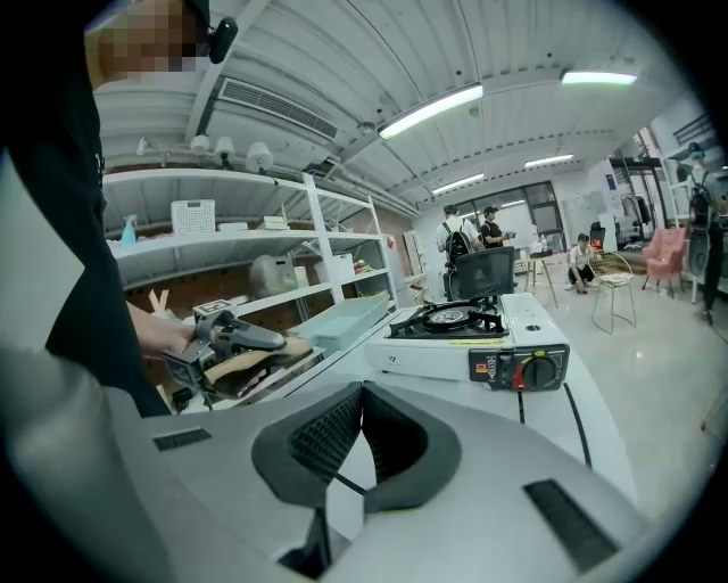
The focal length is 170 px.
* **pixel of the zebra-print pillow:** No zebra-print pillow visible
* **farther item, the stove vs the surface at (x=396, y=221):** surface at (x=396, y=221)
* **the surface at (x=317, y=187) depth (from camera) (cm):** 228
